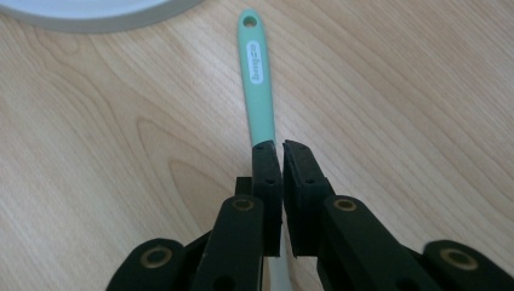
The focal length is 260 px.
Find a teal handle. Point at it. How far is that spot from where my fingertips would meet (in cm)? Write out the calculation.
Where the fingertips would meet: at (277, 160), depth ≈ 11.2 cm
Teal handle: at (253, 62), depth ≈ 13.9 cm
Ahead = object depth - fingertip depth = 13.9 - 11.2 = 2.7 cm
Right of the fingertips ≈ -1.0 cm
Down from the fingertips ≈ -5.0 cm
Straight-line distance = √(ahead² + right² + down²) = √(2.7² + (-1.0)² + (-5.0)²) = 5.8 cm
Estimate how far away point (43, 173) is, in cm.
13.4
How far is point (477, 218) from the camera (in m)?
0.135
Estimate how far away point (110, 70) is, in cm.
14.4
